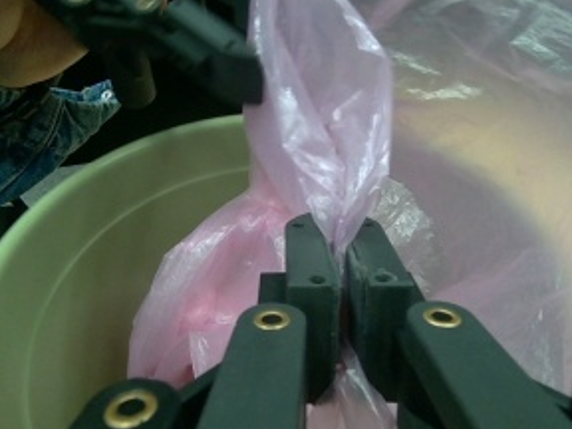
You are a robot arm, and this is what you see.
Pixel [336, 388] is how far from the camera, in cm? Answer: 8.4 cm
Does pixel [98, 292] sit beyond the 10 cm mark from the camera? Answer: yes
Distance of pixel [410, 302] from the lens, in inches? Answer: 3.1 in
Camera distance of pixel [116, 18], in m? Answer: 0.147 m
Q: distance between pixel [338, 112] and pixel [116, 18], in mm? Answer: 83 mm
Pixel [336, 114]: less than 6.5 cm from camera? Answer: no
